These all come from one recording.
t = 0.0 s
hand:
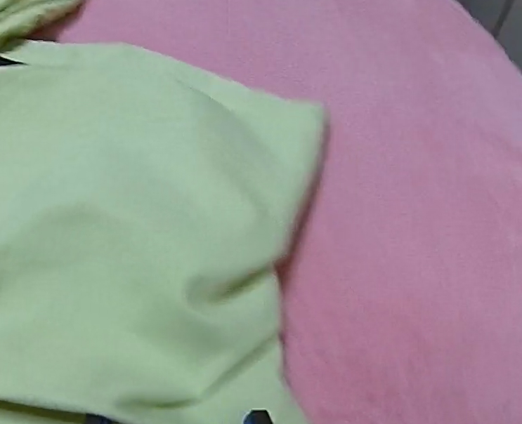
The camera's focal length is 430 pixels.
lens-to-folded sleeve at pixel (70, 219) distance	15.8 centimeters
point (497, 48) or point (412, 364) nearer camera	point (412, 364)
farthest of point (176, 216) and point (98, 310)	point (176, 216)
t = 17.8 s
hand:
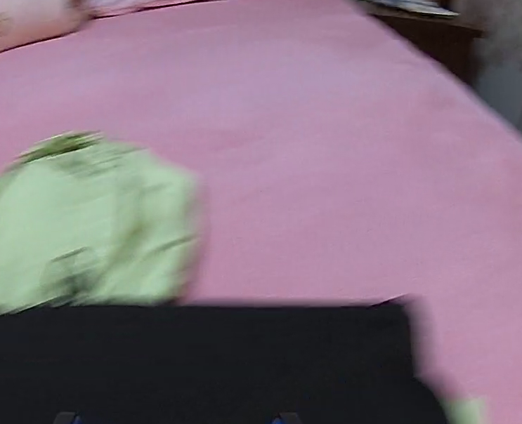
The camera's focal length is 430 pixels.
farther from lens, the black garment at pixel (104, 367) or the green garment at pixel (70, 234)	the green garment
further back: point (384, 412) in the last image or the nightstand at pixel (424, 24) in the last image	the nightstand at pixel (424, 24) in the last image
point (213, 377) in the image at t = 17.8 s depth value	20.6 centimeters
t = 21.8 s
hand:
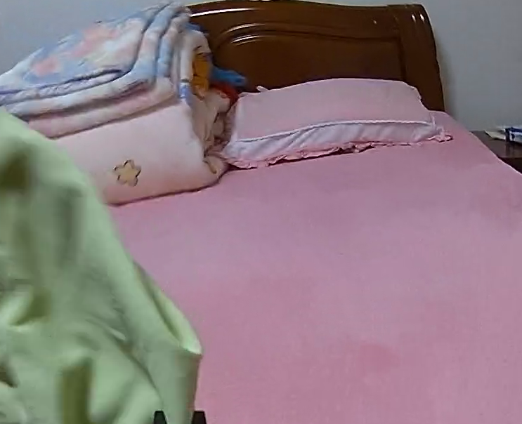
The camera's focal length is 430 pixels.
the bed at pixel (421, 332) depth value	39.9 centimeters
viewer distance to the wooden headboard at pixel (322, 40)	138.9 centimeters
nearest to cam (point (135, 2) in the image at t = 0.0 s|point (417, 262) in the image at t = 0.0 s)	point (417, 262) in the image at t = 0.0 s
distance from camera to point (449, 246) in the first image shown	21.6 centimeters
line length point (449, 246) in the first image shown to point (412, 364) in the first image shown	7.5 centimeters
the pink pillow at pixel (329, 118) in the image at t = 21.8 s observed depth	115.7 centimeters
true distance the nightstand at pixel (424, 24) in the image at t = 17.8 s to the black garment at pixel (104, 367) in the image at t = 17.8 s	142.1 centimeters
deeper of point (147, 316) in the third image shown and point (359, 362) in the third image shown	point (359, 362) in the third image shown
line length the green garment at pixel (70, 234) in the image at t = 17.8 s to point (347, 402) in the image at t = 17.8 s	21.4 centimeters
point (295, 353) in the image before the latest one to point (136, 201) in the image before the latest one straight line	17.0 centimeters
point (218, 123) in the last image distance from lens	126.8 centimeters
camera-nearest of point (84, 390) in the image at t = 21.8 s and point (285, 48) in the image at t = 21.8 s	point (84, 390) in the image at t = 21.8 s
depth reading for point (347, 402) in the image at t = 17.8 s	20.0 centimeters
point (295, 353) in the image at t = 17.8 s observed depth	22.3 centimeters
